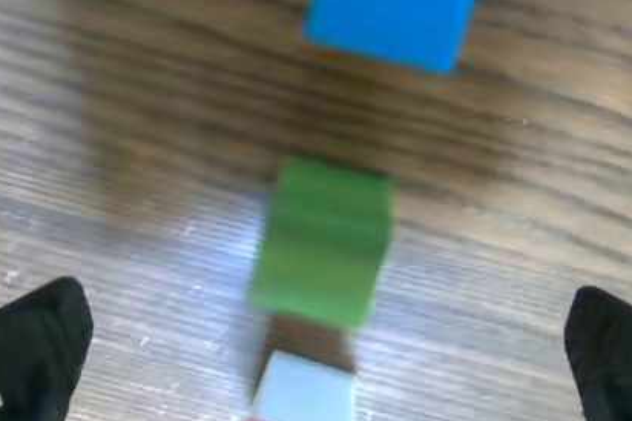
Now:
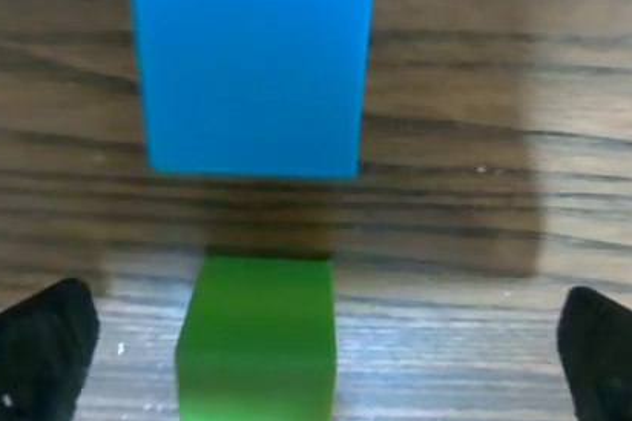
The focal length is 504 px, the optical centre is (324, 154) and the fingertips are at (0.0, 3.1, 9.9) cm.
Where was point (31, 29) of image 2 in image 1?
out of view
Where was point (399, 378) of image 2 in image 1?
[416, 305]
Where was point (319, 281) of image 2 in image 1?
[379, 193]
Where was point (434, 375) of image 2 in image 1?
[447, 308]
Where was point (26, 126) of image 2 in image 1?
[180, 14]
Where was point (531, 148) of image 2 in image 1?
[567, 113]
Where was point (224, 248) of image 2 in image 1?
[305, 150]
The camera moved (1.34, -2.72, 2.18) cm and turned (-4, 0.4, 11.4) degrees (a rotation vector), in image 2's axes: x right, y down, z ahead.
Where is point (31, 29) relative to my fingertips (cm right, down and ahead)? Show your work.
In image 1: out of view, so can't triangulate
Depth: about 8.2 cm
Right of the camera = (x - centre x) * depth / focal length = (31 - 324) * 8.2 / 504 = -4.8 cm
Down from the camera = (y - centre y) * depth / focal length = (29 - 154) * 8.2 / 504 = -2.0 cm
Offset = (right, down, depth) - fingertips = (-4.8, -2.0, 8.2) - (0.0, 3.1, 9.9) = (-4.8, -5.1, -1.7) cm
Between the fingers? no
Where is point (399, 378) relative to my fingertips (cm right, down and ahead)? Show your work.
In image 1: (416, 305)
Lens distortion: small
Corrected for the turn = (416, 305) rotated by (4, -0.4, -11.4) degrees = (435, 247)
Parallax in y = 247 - 378 = -131 px
Pixels from centre = 247 - 154 = 93 px
Depth = (focal length * move down - pixels from centre * move ahead) / parallax = (504 * (-2.72) - 93 * 2.18) / (-131) = (-1370.88 - 202.74) / (-131) = -1573.62 / (-131) = 12.0 cm
Right of the camera = (x - centre x) * depth / focal length = (399 - 324) * 12.0 / 504 = 1.8 cm
Down from the camera = (y - centre y) * depth / focal length = (378 - 154) * 12.0 / 504 = 5.3 cm
Offset = (right, down, depth) - fingertips = (1.8, 5.3, 12.0) - (0.0, 3.1, 9.9) = (1.8, 2.2, 2.1) cm
Between the fingers? no
